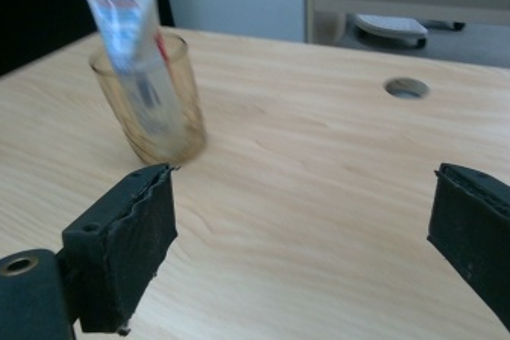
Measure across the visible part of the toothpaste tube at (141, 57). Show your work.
Physical span ≈ 4.4 cm
Endpoints: (113, 69), (165, 48)
Span in pixels = √((165 − 113)² + (69 − 48)²) = 56 px
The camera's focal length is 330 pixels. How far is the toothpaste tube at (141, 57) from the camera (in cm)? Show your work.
Distance = focal length × physical span / span in pixels = 330 × 4.4 / 56 = 25.9 cm
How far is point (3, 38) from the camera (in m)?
1.095
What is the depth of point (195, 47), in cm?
51.4
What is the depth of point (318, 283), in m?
0.214
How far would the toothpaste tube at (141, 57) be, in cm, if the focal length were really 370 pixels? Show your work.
Distance = focal length × physical span / span in pixels = 370 × 4.4 / 56 = 29.1 cm
